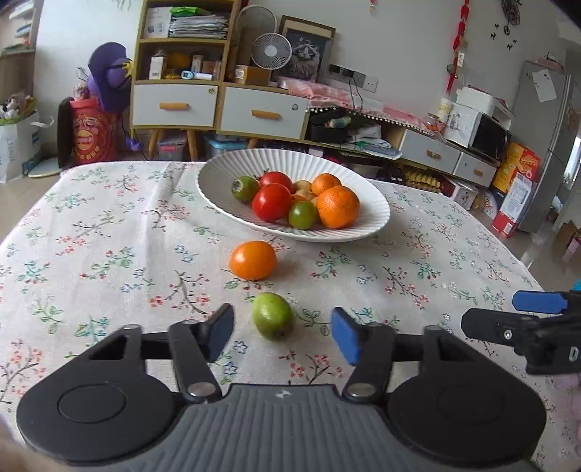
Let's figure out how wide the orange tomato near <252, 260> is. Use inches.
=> Around 1.5 inches
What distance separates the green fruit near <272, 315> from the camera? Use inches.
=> Around 6.8 inches
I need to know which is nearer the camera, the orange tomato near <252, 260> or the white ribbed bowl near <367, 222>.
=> The orange tomato
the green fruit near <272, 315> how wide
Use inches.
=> Around 1.1 inches
